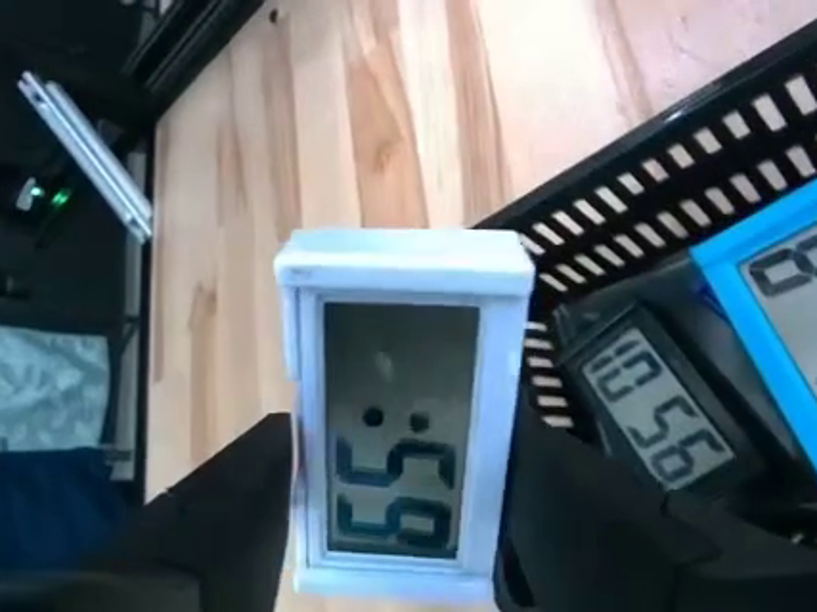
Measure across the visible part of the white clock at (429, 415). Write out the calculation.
True size ≈ 3.3 cm
Endpoints: (297, 415), (513, 415)
Apparent size = 513 − 297 = 216 px
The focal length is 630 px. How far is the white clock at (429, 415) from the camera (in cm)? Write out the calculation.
Distance from the camera = focal length × true size / apparent size = 630 × 3.3 / 216 = 9.6 cm
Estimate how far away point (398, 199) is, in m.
0.30
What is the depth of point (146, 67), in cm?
53.0
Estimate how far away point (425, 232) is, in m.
0.10
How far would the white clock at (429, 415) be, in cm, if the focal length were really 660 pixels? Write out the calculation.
Distance from the camera = focal length × true size / apparent size = 660 × 3.3 / 216 = 10.1 cm
